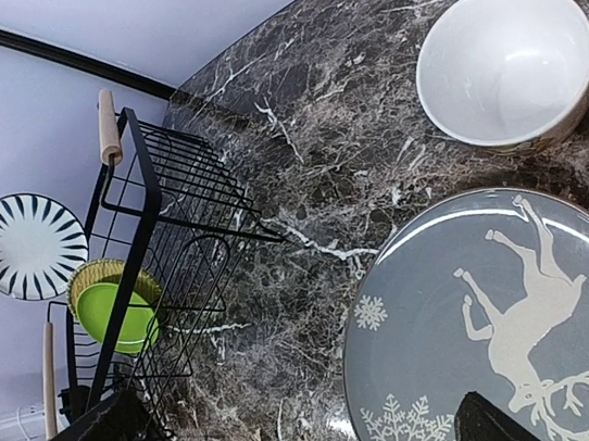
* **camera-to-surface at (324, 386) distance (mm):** 301
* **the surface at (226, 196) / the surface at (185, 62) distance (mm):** 466
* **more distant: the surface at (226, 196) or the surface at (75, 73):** surface at (75, 73)
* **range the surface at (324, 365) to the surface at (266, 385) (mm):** 87
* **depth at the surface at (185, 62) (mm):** 791
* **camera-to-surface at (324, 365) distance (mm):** 307
